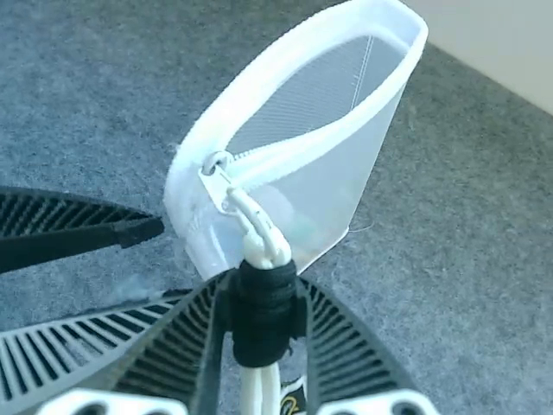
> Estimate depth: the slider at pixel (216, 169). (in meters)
The slider at pixel (216, 169) is at a depth of 0.132 m.
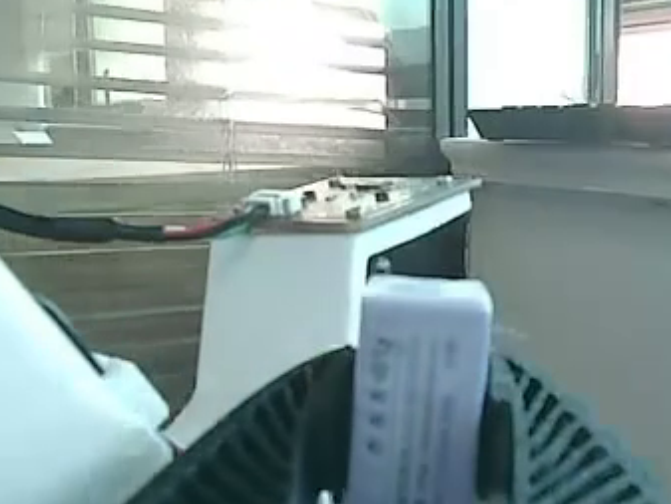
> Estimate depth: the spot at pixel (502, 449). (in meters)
The spot at pixel (502, 449) is at a depth of 0.112 m.
